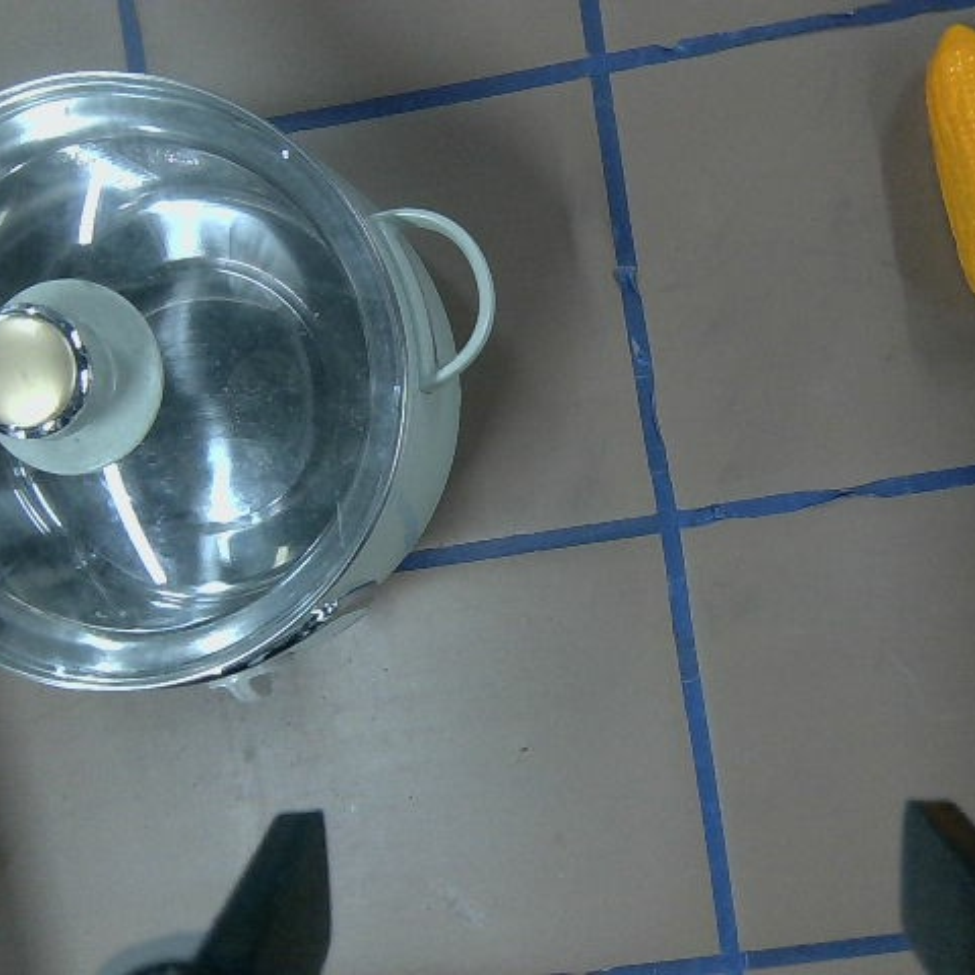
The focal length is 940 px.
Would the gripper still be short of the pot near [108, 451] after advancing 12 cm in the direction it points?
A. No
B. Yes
B. Yes
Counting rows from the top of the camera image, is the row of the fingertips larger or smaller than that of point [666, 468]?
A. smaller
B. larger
B. larger
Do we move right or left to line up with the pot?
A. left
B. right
A. left
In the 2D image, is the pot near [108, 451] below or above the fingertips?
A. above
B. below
A. above
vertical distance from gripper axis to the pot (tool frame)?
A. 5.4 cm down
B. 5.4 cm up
B. 5.4 cm up
